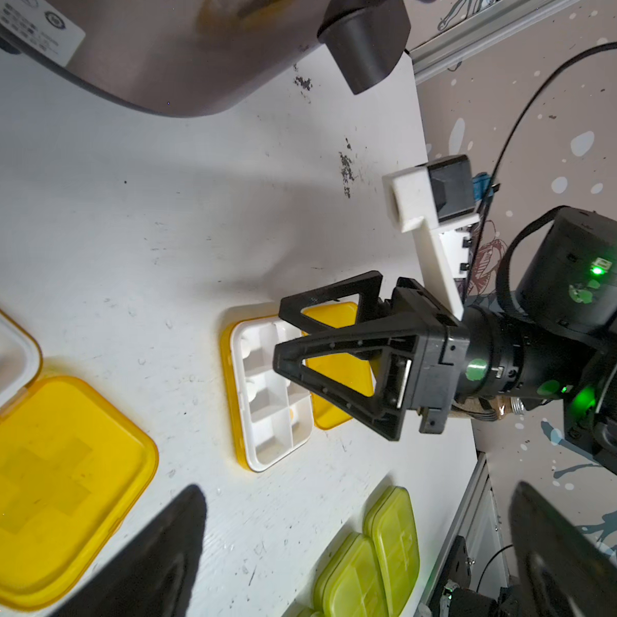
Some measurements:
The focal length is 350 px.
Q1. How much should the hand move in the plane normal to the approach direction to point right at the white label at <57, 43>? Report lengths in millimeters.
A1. 115 left; 111 up

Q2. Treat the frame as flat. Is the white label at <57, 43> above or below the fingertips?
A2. above

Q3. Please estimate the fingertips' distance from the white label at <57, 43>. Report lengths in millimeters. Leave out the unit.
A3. 188

